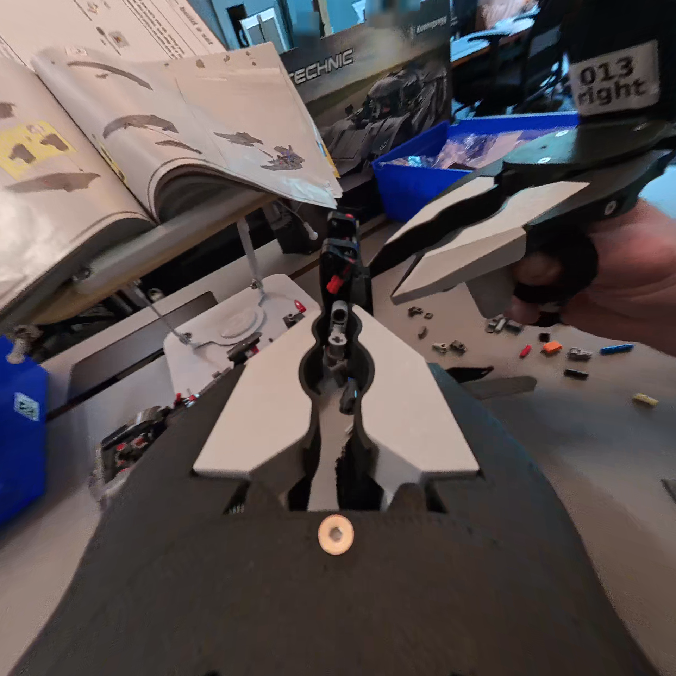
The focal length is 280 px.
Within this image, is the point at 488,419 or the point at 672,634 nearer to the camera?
the point at 488,419

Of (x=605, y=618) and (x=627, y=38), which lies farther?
(x=627, y=38)

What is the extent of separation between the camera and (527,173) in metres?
0.164

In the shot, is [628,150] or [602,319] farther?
[602,319]

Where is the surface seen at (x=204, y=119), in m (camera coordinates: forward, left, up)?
(0.302, 0.142, 0.232)

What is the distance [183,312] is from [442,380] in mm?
524

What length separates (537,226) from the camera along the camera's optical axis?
0.411ft

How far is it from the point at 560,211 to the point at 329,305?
10.9 centimetres

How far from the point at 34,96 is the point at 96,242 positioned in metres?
0.152

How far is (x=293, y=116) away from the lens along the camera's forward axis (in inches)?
14.50

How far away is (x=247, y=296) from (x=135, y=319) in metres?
0.235

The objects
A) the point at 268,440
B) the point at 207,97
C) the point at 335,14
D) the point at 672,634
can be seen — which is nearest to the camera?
the point at 268,440

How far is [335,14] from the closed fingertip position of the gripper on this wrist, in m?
7.219

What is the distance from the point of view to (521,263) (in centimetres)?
14.7

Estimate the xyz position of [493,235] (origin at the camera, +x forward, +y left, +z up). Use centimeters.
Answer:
(13.1, -7.2, 4.7)

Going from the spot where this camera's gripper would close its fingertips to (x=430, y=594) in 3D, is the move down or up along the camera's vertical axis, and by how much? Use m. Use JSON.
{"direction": "down", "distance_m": 0.054}

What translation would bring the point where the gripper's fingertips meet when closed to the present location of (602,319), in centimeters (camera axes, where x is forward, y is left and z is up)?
(3.8, -17.7, -0.3)

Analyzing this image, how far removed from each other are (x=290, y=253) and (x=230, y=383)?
0.506 meters

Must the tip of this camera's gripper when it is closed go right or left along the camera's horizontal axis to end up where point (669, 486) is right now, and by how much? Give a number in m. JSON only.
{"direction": "right", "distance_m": 0.225}

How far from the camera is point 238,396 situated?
0.269ft

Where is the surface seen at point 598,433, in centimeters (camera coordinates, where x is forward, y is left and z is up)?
(22.6, -20.8, -7.6)

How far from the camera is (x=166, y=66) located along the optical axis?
1.062ft

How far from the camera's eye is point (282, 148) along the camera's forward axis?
0.350 m

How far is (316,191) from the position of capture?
340 millimetres

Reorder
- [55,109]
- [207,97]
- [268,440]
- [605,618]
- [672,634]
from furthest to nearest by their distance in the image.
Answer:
[207,97] → [55,109] → [672,634] → [268,440] → [605,618]

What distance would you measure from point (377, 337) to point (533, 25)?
8.120 ft

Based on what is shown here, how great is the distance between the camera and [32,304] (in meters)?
0.231
